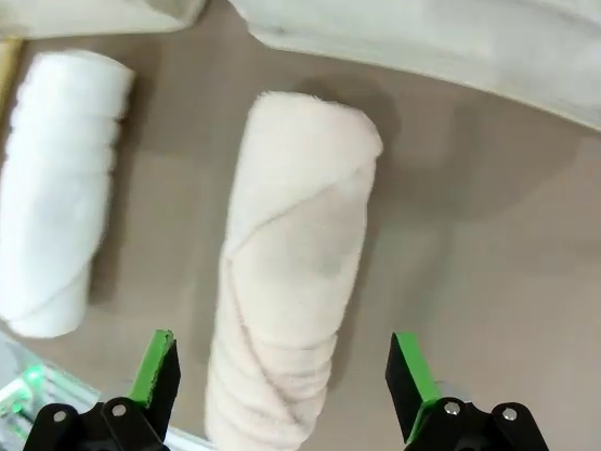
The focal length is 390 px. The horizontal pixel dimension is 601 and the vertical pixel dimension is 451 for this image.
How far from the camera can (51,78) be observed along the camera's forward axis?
21.2cm

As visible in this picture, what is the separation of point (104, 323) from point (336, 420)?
21.5 cm

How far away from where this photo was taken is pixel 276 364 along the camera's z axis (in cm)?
20.5

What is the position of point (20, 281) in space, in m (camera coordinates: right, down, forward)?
(-0.201, 0.040, 0.229)

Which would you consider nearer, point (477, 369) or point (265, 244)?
point (265, 244)

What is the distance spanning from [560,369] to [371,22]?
26.7 cm

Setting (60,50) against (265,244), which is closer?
(265,244)

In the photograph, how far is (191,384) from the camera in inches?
11.83

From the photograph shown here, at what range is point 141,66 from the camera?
0.887 feet

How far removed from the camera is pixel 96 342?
319mm

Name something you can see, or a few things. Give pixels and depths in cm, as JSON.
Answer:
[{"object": "pink towel", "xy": [292, 286], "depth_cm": 19.9}]

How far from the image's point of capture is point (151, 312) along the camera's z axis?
0.30 m

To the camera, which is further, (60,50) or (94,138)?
(60,50)

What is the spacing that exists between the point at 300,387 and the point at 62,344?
10.68 inches

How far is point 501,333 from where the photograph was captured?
0.24m

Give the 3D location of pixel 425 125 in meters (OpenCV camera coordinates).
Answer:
(0.078, -0.063, 0.231)

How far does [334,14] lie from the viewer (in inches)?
7.29

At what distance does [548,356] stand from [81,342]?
1.315 feet
